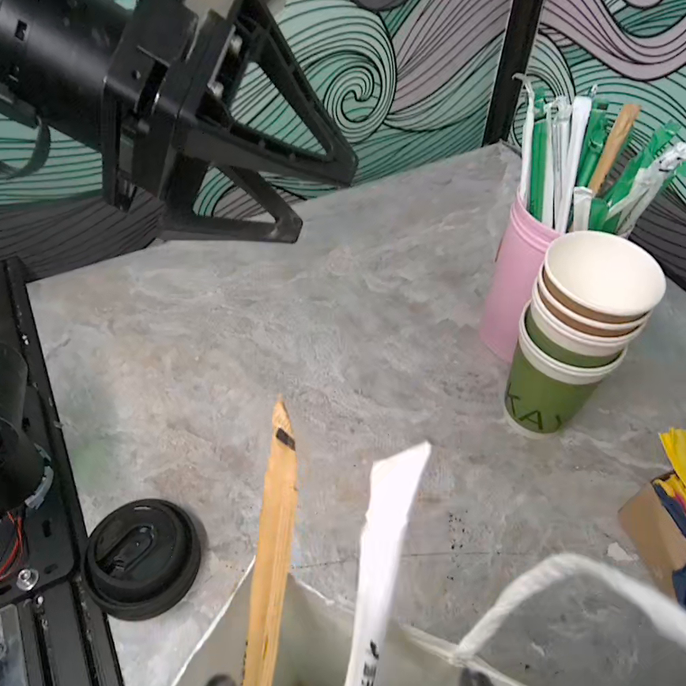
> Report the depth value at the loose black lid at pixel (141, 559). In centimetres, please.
41.4 cm
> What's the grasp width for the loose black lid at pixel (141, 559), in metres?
0.088 m
